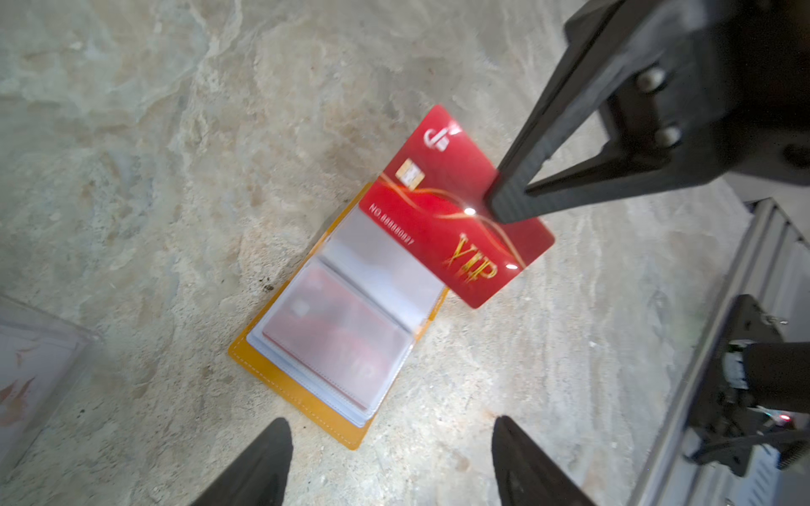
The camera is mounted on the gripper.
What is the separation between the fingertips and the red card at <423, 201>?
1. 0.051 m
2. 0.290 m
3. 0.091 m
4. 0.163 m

3.

